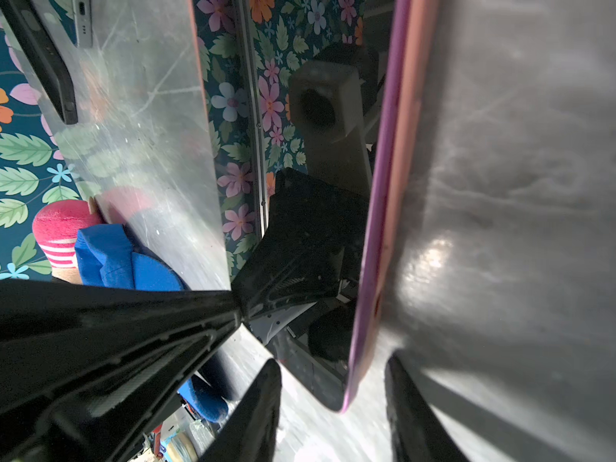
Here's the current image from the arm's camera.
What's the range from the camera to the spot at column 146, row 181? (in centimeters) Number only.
21.2

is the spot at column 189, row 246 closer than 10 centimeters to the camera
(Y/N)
N

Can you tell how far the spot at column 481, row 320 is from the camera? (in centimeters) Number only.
6.7

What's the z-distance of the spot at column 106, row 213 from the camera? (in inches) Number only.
15.2

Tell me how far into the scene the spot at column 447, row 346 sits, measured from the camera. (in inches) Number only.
3.0

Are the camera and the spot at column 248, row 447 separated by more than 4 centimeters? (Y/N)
Y

